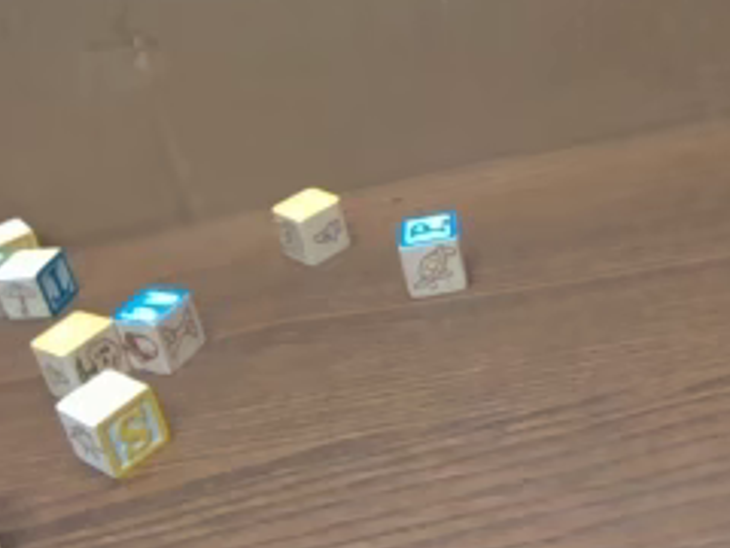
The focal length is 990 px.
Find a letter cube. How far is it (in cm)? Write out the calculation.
Pixel: (430, 235)
Endpoints: (425, 217), (436, 292)
Span in pixels = √((436 − 425)² + (292 − 217)²) = 76 px
True span ≈ 3.8 cm
Distance = focal length × true span / span in pixels = 990 × 3.8 / 76 = 49.5 cm
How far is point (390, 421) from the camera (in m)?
0.411
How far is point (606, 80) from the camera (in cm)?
60.7
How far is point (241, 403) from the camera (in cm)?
44.6
